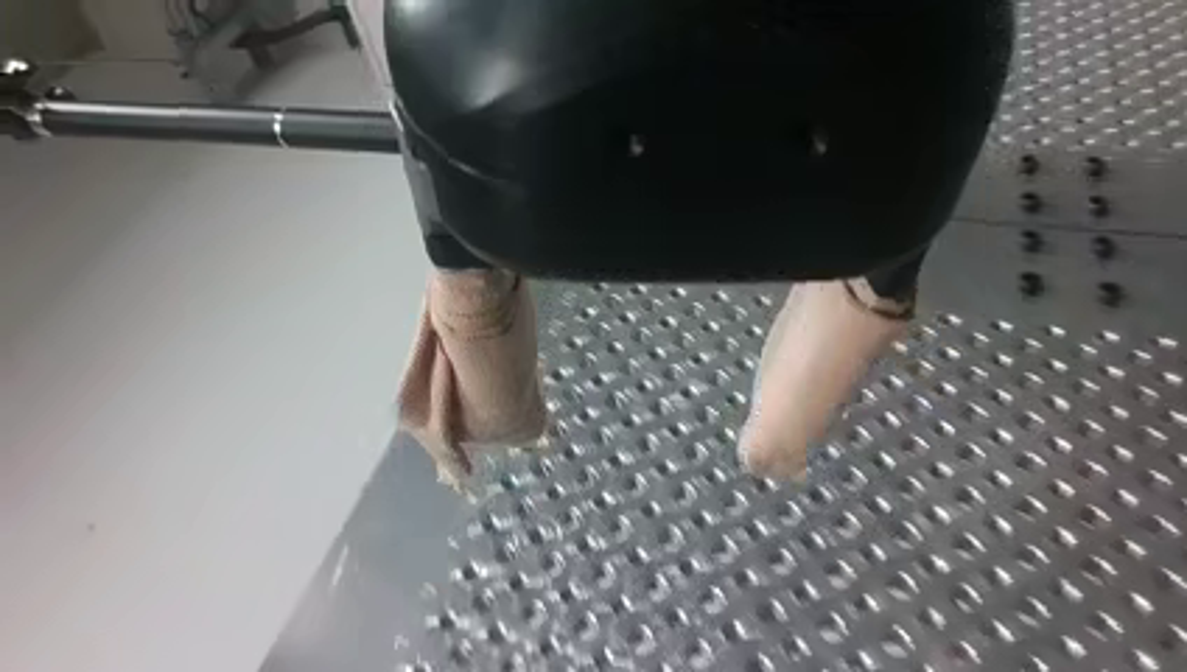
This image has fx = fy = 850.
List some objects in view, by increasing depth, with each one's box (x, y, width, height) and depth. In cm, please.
black screw: [1097, 283, 28, 25], 37.1 cm
black screw: [1019, 272, 25, 25], 38.3 cm
black screw: [1092, 235, 25, 25], 39.2 cm
black metal pole: [25, 98, 375, 56], 63.0 cm

